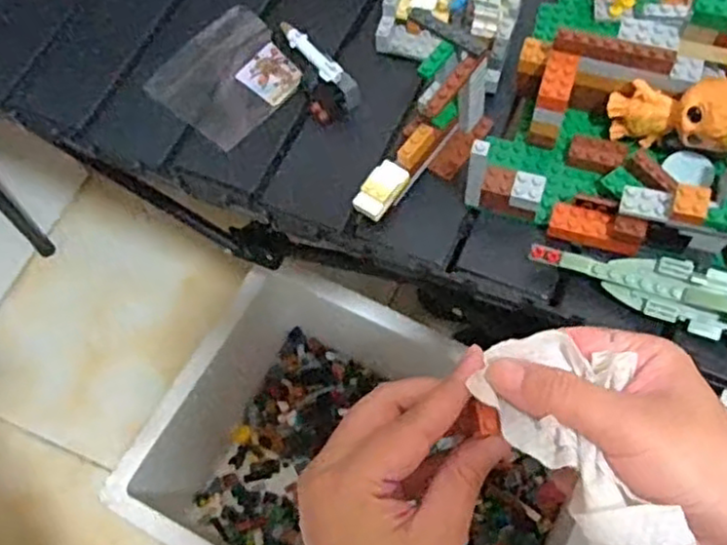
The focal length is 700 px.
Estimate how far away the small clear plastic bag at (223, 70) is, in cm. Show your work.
Edge pixels: (175, 117), (271, 30)
True size ≈ 8.0 cm
Apparent size = √((271 - 175)² + (117 - 30)²) = 130 px
Depth = focal length × true size / apparent size = 700 × 8.0 / 130 = 43.1 cm
